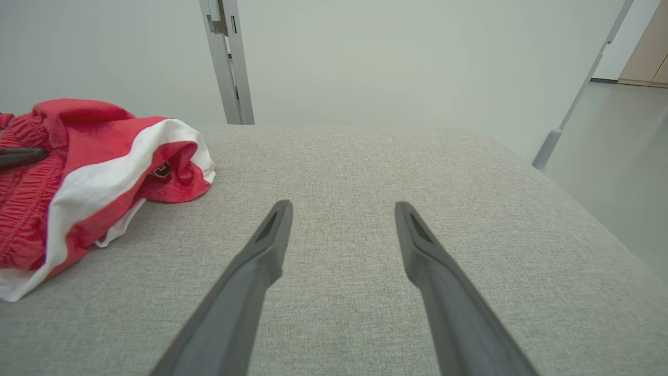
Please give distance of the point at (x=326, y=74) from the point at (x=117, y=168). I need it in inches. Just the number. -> 22
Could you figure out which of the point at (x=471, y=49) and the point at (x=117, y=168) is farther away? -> point at (x=471, y=49)
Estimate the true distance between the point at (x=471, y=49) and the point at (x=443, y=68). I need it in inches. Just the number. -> 3
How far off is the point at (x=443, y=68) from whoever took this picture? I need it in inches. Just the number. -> 26
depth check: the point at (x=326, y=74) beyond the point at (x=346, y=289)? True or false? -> True
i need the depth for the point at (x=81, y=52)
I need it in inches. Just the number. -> 23
